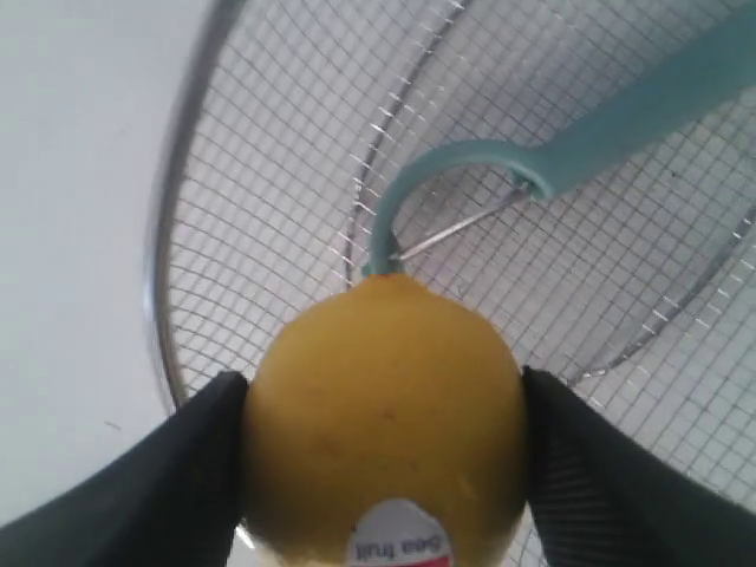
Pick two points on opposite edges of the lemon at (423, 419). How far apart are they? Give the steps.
Real span ≈ 4.8 cm
Edge pixels: (244, 417), (526, 421)
Apparent span = √((526 - 244)² + (421 - 417)²) = 282 px
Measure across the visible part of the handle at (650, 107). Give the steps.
Real span ≈ 1.9 cm
Edge pixels: (634, 83), (668, 132)
Apparent span = √((668 - 634)² + (132 - 83)²) = 60 px
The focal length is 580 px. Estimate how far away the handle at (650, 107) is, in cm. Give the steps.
Distance from the camera = focal length · real span / apparent span = 580 · 1.9 / 60 = 18.4 cm
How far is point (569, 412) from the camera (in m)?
0.096
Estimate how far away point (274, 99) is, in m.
0.192
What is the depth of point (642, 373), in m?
0.211
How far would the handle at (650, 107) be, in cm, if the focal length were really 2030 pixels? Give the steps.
Distance from the camera = focal length · real span / apparent span = 2030 · 1.9 / 60 = 64.3 cm
